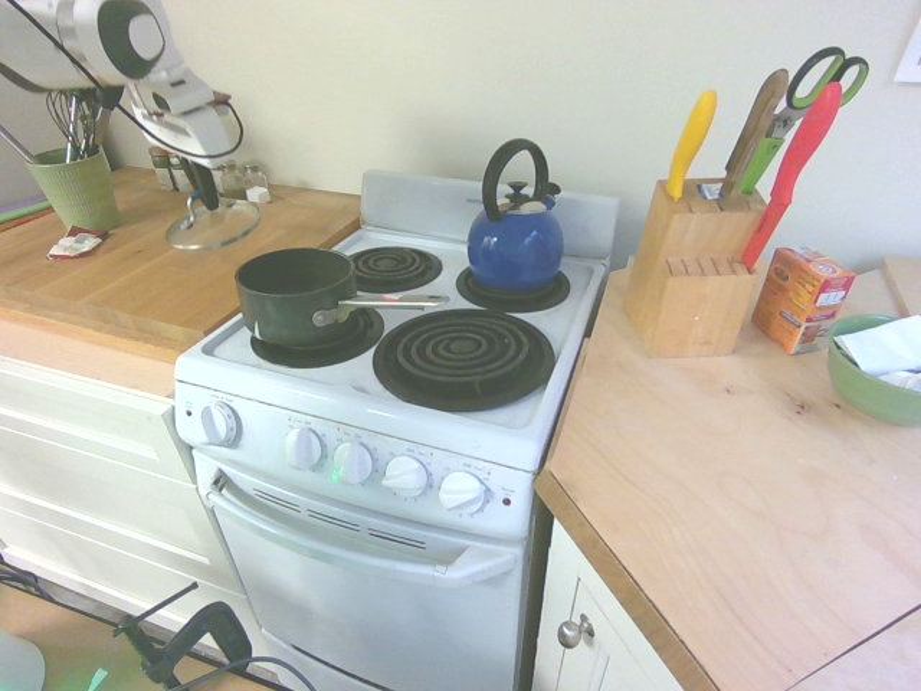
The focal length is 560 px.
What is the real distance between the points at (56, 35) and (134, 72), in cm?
7.8
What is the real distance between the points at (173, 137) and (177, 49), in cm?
11.9
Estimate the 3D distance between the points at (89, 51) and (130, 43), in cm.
4.3
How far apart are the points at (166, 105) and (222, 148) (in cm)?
8.3
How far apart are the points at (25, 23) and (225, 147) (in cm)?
24.0
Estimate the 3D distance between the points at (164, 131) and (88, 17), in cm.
21.3
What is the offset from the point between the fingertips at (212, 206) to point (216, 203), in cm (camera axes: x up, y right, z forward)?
0.3, 1.0, -0.6
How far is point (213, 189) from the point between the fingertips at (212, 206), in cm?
3.5
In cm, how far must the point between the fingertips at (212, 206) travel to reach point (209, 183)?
4.6
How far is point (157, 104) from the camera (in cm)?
74.9
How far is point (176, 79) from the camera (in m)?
0.754
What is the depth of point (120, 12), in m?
0.634
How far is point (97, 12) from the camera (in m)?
0.620
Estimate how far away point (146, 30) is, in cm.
67.0
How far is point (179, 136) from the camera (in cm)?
80.2
